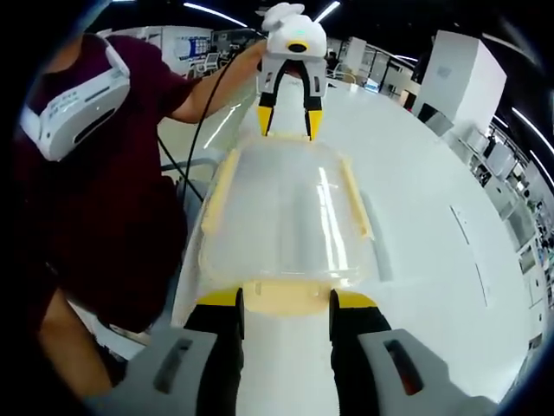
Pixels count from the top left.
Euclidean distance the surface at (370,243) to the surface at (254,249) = 17.4 cm
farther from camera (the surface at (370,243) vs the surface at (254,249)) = The surface at (370,243)
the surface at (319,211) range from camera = 22.7 cm
